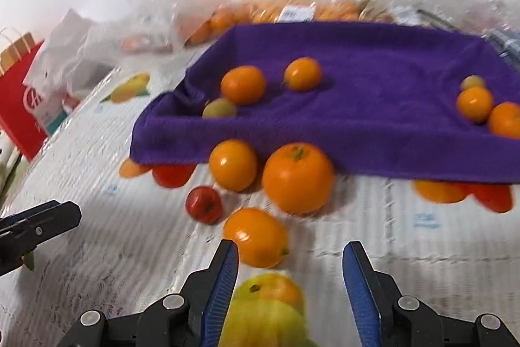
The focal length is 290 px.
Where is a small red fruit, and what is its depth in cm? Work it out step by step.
Position in the image: (202, 204)
Opposite edges: (184, 205), (223, 205)
Size in pixels = 223 - 184 = 39 px
Actual size ≈ 2.5 cm
Distance = focal length * actual size / size in pixels = 290 * 2.5 / 39 = 18.6 cm
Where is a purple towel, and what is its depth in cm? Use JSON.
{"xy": [376, 101], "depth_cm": 24.0}
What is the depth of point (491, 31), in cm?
25.0
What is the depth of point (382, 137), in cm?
17.0
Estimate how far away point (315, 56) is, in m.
0.31
